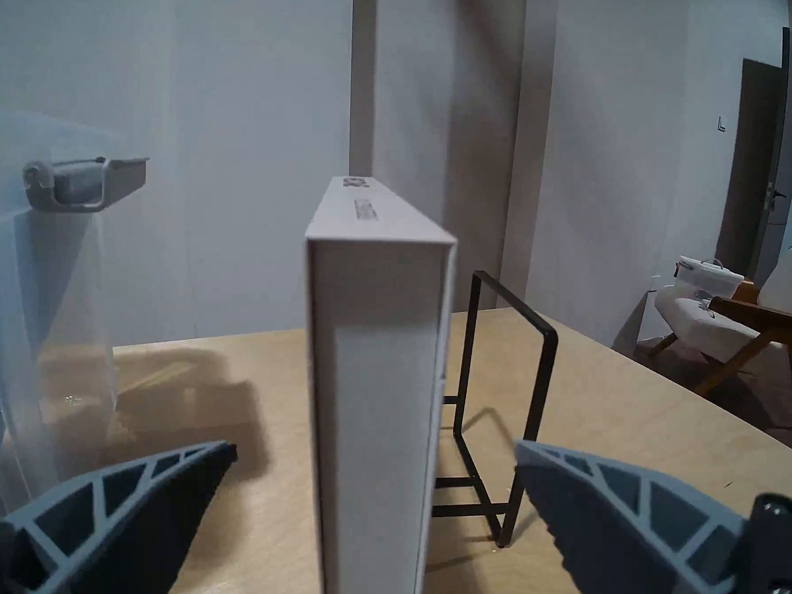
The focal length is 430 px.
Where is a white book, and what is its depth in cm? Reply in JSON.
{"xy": [379, 261], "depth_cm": 8.9}
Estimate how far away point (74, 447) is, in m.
0.235
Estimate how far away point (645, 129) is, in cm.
174.8
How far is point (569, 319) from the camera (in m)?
1.943
